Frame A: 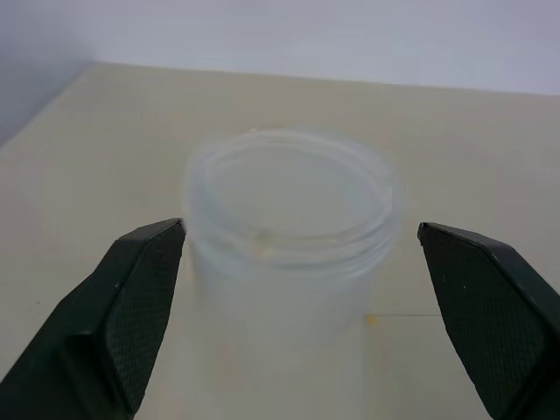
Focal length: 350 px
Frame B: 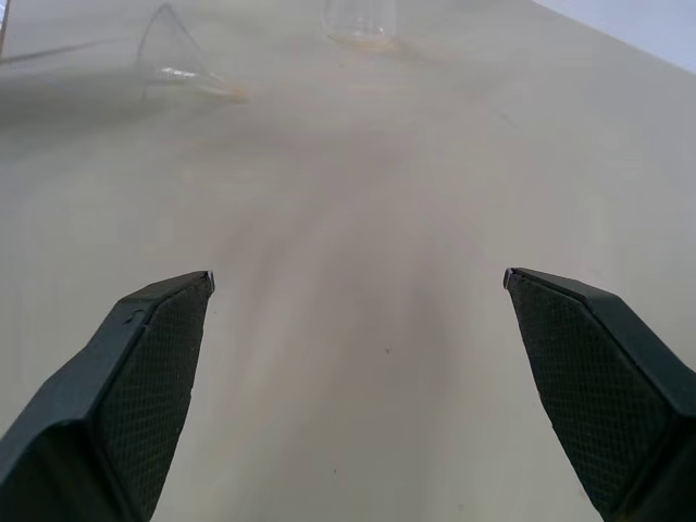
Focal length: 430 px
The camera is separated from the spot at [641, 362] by 6cm.
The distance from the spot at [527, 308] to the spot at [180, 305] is 7cm.
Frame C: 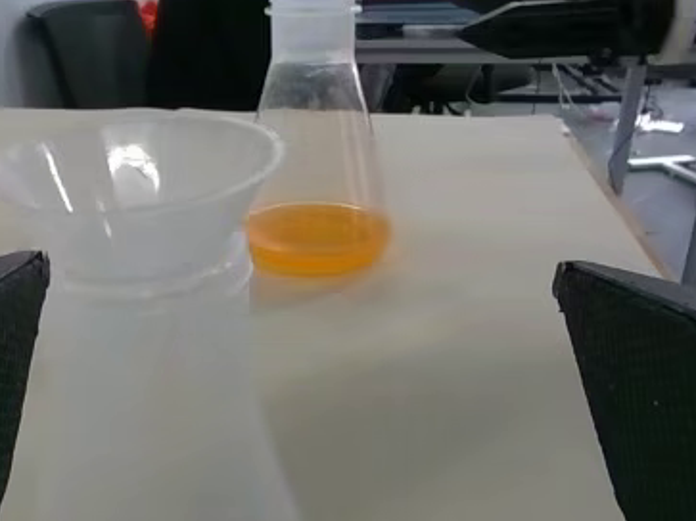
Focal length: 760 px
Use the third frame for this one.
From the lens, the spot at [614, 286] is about 9cm away.
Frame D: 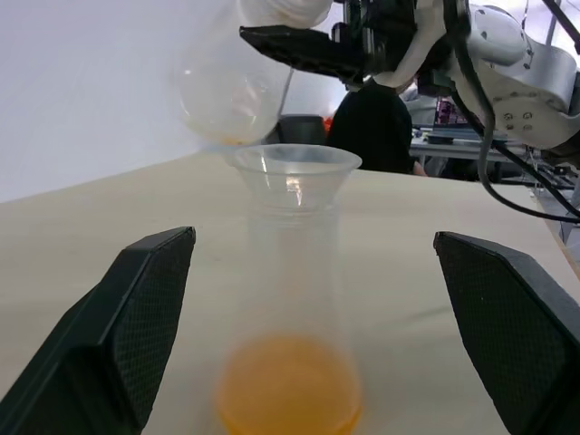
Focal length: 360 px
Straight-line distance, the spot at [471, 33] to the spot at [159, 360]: 24cm.
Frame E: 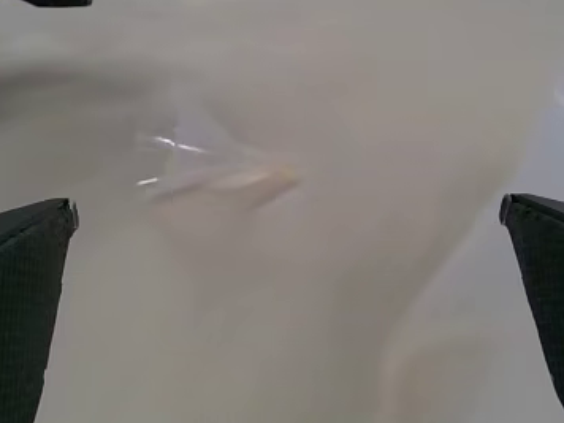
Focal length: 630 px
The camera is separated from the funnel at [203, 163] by 33cm.
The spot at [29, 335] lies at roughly 8cm from the camera.
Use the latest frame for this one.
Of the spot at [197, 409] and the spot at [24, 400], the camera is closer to the spot at [24, 400].
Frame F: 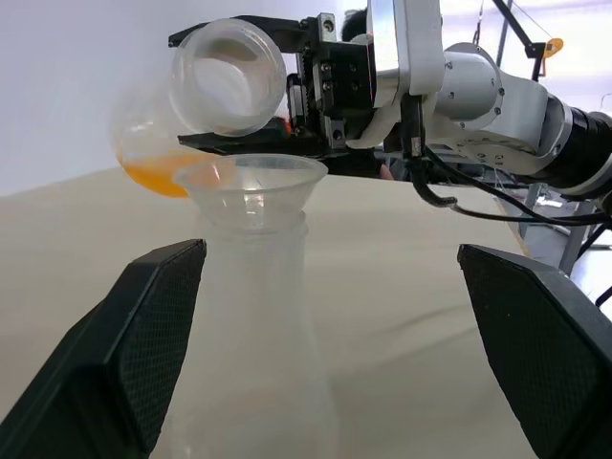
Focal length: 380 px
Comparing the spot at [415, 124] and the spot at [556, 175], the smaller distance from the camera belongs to the spot at [415, 124].
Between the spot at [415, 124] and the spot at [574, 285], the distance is 13cm.
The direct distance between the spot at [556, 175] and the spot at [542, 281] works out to 25cm.
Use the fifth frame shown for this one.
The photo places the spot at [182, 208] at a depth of 31cm.
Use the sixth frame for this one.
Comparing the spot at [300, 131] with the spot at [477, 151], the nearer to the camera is the spot at [300, 131].
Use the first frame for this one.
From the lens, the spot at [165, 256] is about 8cm away.
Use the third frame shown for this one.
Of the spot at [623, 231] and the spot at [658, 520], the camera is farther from the spot at [623, 231].
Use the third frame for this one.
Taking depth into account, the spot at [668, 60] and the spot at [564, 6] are 6cm apart.
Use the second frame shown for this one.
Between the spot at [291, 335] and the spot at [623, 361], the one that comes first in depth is the spot at [623, 361].
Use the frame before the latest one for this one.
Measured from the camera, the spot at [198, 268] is 28cm away.
